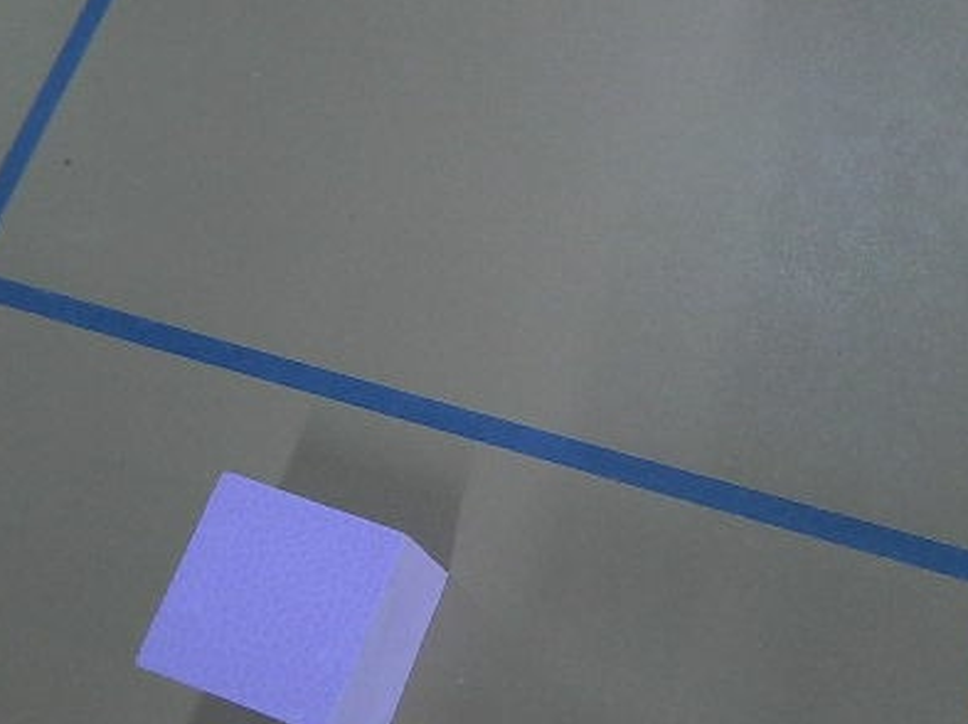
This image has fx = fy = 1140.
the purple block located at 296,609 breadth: 0.08 metres
